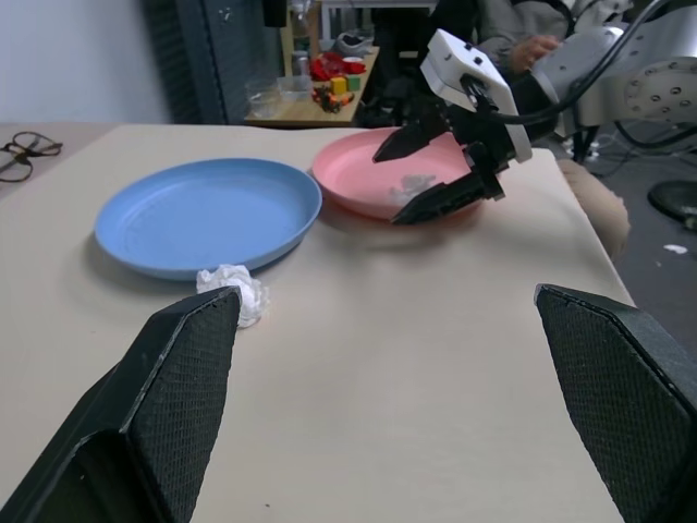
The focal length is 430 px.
From where the picture was taken, point x=344, y=326 is about 29 cm away.
From the lens, point x=161, y=279 is about 33 cm away.
The distance separating point x=161, y=279 and point x=362, y=466 is roughly 22 cm.
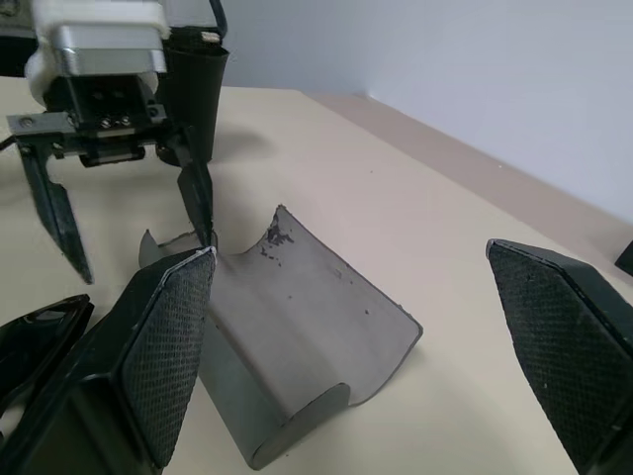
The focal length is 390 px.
From where the picture was taken, point x=351, y=445 is about 19 cm away.
From the lens, point x=530, y=298 is about 8 cm away.
The distance separating point x=299, y=434 and point x=530, y=298 is roughly 15 cm.
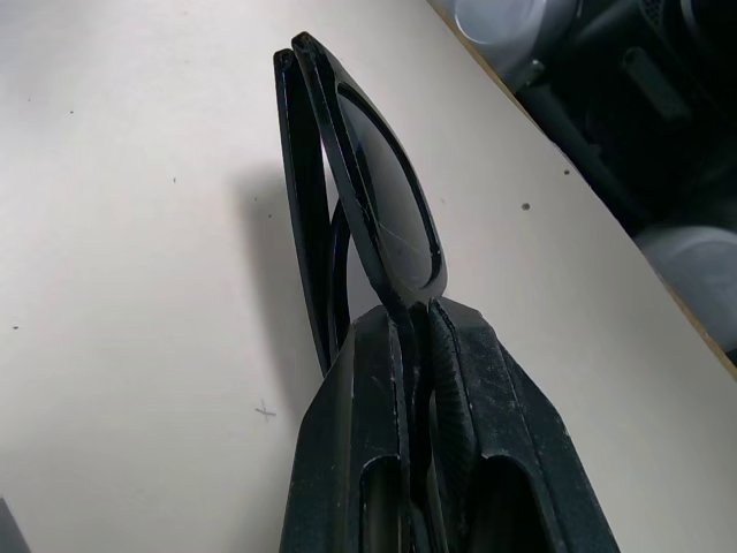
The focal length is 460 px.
From where the picture was taken, point x=375, y=464 is about 6 cm away.
From the lens, point x=455, y=120 is about 15 cm away.
The distance separating point x=375, y=464 and point x=548, y=457 is roughly 2 cm.
